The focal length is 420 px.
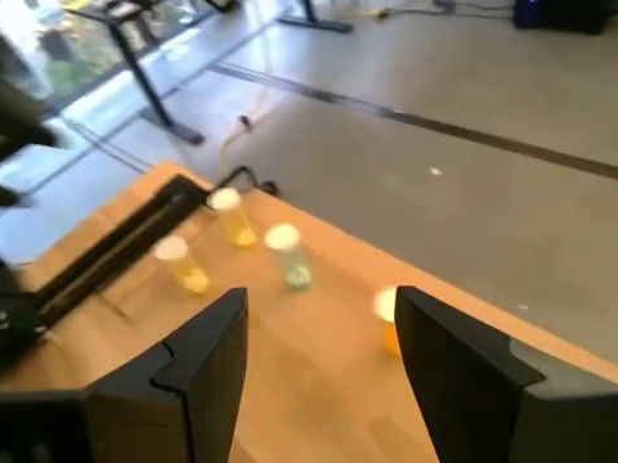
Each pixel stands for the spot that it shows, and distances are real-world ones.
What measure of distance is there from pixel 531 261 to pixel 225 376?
5.173ft

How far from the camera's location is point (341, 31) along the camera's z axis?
2979 millimetres

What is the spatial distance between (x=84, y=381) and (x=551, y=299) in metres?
1.342

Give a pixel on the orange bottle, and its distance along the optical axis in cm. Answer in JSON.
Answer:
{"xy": [384, 309], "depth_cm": 27.4}

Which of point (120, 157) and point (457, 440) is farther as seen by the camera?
point (120, 157)

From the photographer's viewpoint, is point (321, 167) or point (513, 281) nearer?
point (513, 281)

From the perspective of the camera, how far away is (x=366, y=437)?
28.3cm

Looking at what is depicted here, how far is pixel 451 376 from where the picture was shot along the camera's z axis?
0.259 ft

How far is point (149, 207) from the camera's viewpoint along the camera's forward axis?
0.726 meters

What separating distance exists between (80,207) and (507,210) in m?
2.172

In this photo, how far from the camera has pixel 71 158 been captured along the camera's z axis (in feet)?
8.867

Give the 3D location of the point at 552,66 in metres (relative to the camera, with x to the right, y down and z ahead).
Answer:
(1.219, -0.829, 2.132)

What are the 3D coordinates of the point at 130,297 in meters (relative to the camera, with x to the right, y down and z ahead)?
(-0.182, 0.068, 0.415)

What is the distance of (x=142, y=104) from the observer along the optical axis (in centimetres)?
296.9

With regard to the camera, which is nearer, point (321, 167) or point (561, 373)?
point (561, 373)

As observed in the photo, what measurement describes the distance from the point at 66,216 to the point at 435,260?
1.986 metres

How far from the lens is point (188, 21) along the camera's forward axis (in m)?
3.770

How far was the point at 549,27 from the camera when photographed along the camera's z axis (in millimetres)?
2357
